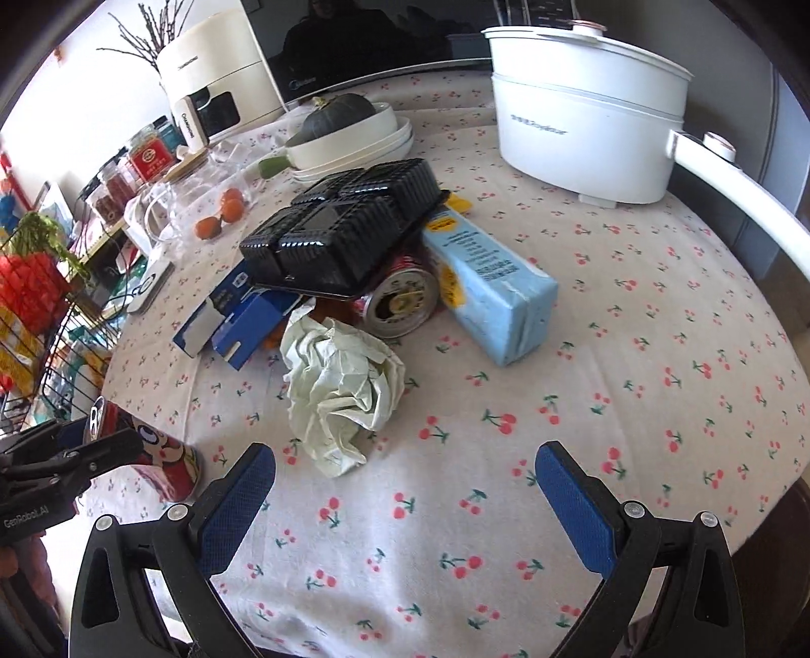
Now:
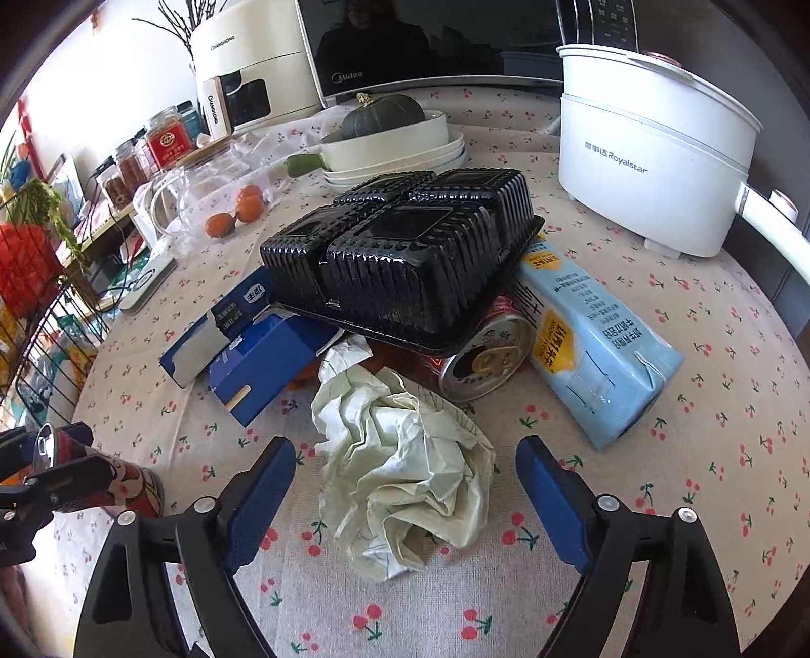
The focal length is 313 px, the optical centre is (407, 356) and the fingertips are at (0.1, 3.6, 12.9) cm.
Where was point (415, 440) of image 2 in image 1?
[333, 355]
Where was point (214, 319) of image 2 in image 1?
[212, 302]
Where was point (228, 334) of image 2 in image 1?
[224, 312]
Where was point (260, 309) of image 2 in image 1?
[246, 291]
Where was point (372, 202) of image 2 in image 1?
[313, 202]
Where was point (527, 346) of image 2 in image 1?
[434, 291]
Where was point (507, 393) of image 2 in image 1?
[428, 329]
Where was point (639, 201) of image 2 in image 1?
[565, 161]
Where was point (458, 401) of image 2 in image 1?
[387, 337]
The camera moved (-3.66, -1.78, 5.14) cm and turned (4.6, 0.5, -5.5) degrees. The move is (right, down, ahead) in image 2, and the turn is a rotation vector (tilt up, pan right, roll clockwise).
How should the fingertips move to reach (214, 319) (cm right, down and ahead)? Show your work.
Match in image 1: (212, 302)
Lens distortion: too large to triangulate
Depth ≈ 15.7 cm
Right of the camera ≈ -11.3 cm
Down from the camera ≈ -2.2 cm
From the fingertips = (right, down, depth) - fingertips = (-11.3, -2.2, 15.7) - (0.1, 3.6, 12.9) = (-11.4, -5.8, 2.8) cm
Between the fingers? no
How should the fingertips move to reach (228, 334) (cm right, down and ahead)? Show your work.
Match in image 1: (224, 312)
Lens distortion: too large to triangulate
Depth ≈ 16.2 cm
Right of the camera ≈ -10.5 cm
Down from the camera ≈ -1.3 cm
From the fingertips = (right, down, depth) - fingertips = (-10.5, -1.3, 16.2) - (0.1, 3.6, 12.9) = (-10.6, -4.9, 3.3) cm
Between the fingers? no
